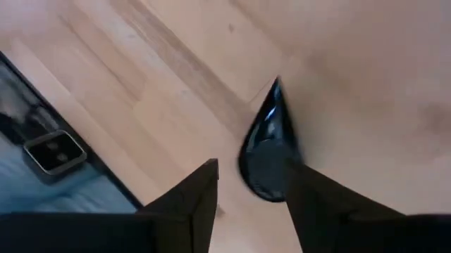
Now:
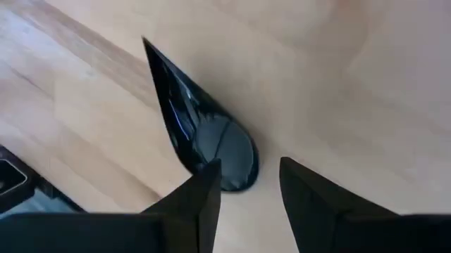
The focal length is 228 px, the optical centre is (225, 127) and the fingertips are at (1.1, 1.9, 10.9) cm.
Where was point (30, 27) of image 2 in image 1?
[136, 35]
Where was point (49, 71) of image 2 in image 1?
[143, 78]
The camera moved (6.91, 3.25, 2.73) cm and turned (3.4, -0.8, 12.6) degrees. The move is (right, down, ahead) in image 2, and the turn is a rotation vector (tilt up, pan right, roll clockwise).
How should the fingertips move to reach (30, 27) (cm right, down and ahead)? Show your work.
Same point in image 1: (136, 35)
Lens distortion: small
Without the rotation = (136, 35) rotated by (-3.4, 0.8, -12.6) degrees = (125, 71)
Shift in x = 125 - 30 = 95 px
Pixels from centre = 125 - 225 = -100 px
Depth = (focal length * move right - pixels from centre * move ahead) / shift = (228 * 6.91 - (-100) * 2.73) / 95 = (1575.48 - (-273)) / 95 = 1848.48 / 95 = 19.5 cm
Right of the camera ≈ -16.9 cm
Down from the camera ≈ -8.7 cm
From the fingertips = (right, down, depth) - fingertips = (-16.9, -8.7, 19.5) - (1.1, 1.9, 10.9) = (-18.0, -10.6, 8.6) cm
Is that point where the fingertips would close? no
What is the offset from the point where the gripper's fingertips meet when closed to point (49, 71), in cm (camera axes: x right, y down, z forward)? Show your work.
Same point in image 1: (143, 78)
Lens distortion: small
Without the rotation = (143, 78) rotated by (-3.4, 0.8, -12.6) degrees = (140, 110)
Shift in x = 140 - 49 = 91 px
Pixels from centre = 140 - 225 = -85 px
Depth = (focal length * move right - pixels from centre * move ahead) / shift = (228 * 6.91 - (-85) * 2.73) / 91 = (1575.48 - (-232.05)) / 91 = 1807.53 / 91 = 19.9 cm
Right of the camera ≈ -15.5 cm
Down from the camera ≈ -5.0 cm
From the fingertips = (right, down, depth) - fingertips = (-15.5, -5.0, 19.9) - (1.1, 1.9, 10.9) = (-16.6, -6.9, 9.0) cm
Is that point where the fingertips would close? no
